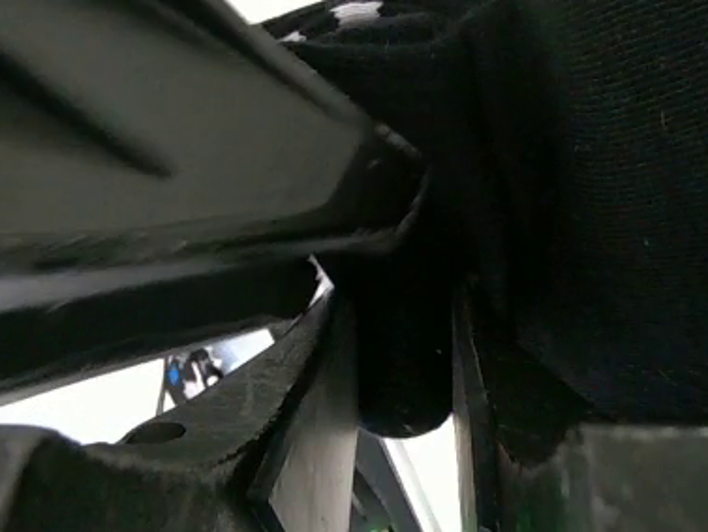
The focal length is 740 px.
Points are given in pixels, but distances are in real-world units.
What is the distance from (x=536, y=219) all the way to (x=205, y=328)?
0.188ft

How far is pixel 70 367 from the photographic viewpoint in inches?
4.61

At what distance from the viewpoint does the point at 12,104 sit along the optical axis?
3.02 inches

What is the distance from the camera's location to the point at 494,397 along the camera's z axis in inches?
3.40

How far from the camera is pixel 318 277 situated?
138 millimetres

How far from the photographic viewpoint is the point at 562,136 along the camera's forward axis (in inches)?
4.02

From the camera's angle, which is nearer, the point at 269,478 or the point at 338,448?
the point at 269,478

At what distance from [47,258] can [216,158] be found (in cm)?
2.1

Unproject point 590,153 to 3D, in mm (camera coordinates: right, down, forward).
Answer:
(32, -15, 97)

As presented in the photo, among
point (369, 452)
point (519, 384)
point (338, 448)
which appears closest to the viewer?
point (519, 384)

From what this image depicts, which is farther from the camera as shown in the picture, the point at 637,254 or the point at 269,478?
the point at 637,254

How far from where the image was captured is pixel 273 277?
134 millimetres

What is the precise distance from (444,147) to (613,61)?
34 millimetres

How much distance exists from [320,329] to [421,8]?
2.12 inches

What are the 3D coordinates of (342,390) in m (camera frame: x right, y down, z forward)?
(-0.001, 0.018, 0.114)

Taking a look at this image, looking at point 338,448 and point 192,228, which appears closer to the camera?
point 192,228

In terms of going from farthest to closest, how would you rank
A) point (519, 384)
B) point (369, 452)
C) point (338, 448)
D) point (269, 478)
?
point (369, 452)
point (338, 448)
point (519, 384)
point (269, 478)

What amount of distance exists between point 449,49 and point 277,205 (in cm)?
3.9

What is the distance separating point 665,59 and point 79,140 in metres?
0.07

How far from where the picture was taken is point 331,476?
0.10 m

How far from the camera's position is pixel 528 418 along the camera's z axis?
0.08m

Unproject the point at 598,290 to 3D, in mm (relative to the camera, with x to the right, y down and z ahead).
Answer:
(37, 4, 110)

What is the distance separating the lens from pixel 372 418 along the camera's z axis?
0.464 ft
